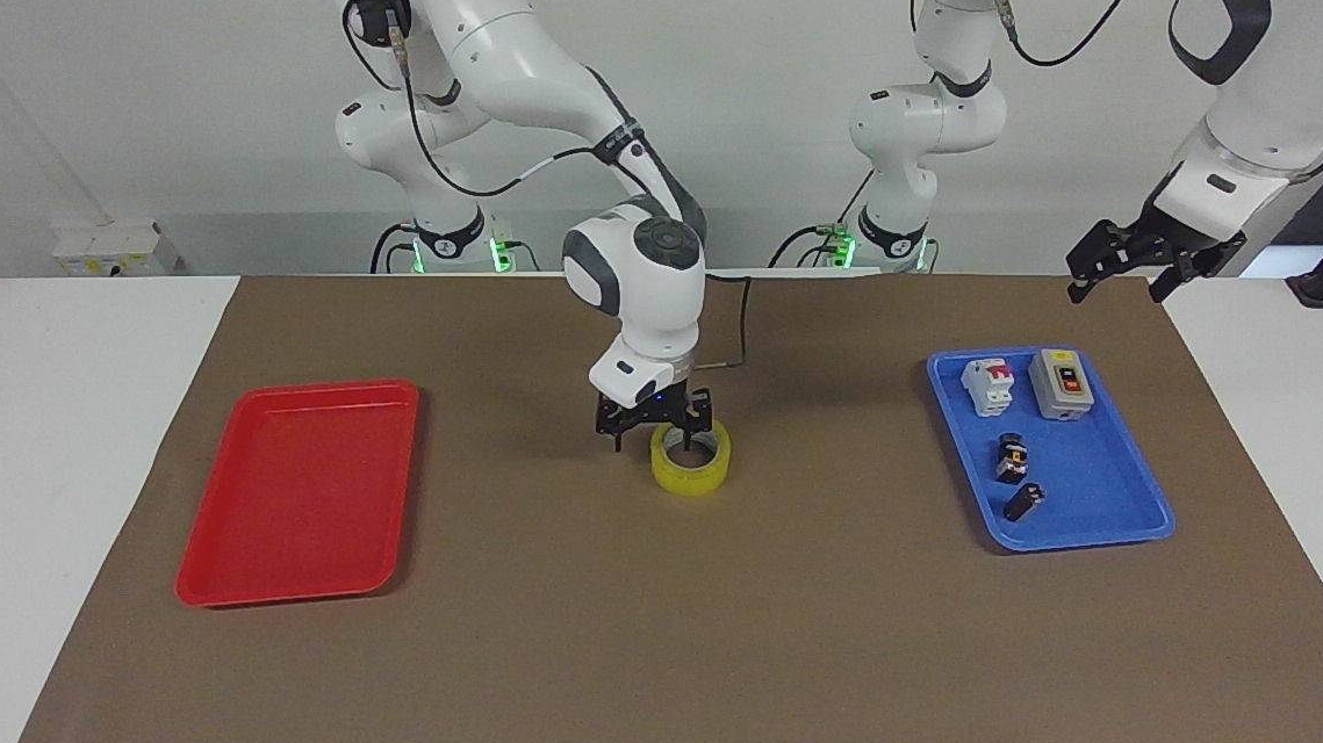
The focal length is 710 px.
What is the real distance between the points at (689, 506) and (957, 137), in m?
0.725
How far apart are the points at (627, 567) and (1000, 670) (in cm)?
47.2
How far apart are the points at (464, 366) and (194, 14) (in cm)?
102.2
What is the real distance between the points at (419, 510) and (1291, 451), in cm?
127.5
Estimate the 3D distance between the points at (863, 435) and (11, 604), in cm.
113.7
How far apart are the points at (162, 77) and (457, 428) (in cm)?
120.4
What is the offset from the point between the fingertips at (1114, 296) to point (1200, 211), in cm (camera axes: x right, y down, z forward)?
-5.2, -3.6, -19.7
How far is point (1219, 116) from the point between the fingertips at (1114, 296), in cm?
22.8
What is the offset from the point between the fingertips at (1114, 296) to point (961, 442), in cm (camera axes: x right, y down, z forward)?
-6.3, 16.8, 25.6
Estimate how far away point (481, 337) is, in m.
1.162
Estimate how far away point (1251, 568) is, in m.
0.953
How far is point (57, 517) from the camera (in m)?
0.951
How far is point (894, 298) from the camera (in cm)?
121.6
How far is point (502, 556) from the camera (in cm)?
93.7
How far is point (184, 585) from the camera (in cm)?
87.5
